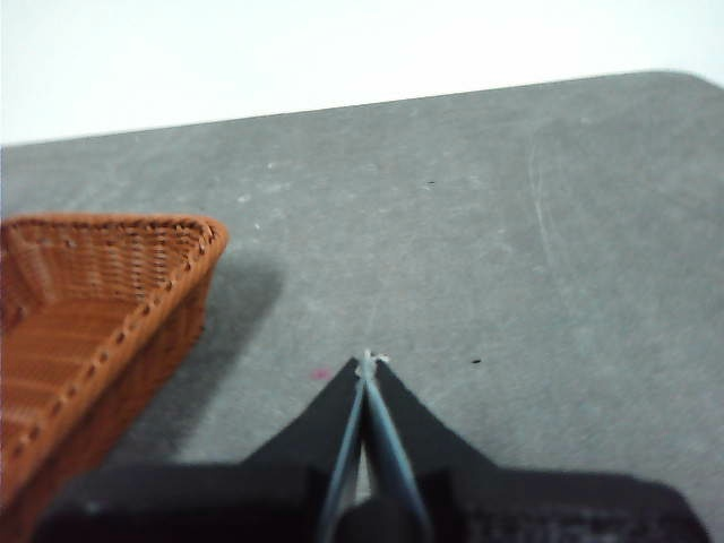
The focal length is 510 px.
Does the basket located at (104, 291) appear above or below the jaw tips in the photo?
above
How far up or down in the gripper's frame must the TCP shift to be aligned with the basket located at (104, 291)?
down 71 millimetres
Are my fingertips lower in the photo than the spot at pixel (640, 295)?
yes
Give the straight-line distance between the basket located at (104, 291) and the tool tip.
300 millimetres
